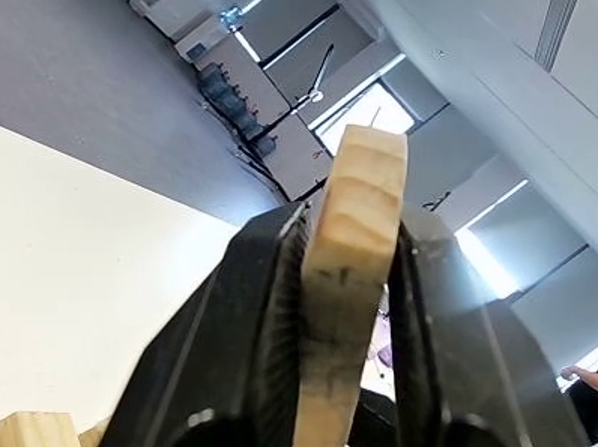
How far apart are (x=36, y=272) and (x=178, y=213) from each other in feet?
1.068

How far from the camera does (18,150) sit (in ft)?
1.611

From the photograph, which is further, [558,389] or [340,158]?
[340,158]

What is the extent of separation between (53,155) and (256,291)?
544mm

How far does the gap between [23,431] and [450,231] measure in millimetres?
290

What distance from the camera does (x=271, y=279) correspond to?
0.070 m

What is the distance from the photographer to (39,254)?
0.419m

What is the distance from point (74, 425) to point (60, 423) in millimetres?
41

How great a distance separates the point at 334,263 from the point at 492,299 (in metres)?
0.025

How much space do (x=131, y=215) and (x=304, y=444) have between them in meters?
0.538

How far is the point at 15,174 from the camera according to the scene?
0.462 metres

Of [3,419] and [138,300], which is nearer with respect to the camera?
[3,419]

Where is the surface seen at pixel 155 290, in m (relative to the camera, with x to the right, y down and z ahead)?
(-0.155, 0.072, 0.530)

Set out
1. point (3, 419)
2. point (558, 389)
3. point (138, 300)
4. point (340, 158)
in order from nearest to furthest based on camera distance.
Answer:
point (558, 389) < point (340, 158) < point (3, 419) < point (138, 300)

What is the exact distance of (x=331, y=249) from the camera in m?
0.074

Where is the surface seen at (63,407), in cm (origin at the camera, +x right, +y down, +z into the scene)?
(-15.6, 12.3, 34.0)

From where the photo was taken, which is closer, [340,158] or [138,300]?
[340,158]

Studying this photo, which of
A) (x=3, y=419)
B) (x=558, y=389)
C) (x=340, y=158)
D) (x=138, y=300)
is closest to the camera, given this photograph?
(x=558, y=389)

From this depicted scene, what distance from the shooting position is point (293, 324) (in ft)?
0.258

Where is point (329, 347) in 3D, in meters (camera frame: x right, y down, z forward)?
(0.006, 0.023, 0.084)

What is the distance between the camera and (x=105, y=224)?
1.764ft

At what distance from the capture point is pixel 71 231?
0.476 meters

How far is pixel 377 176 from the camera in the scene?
0.082 meters
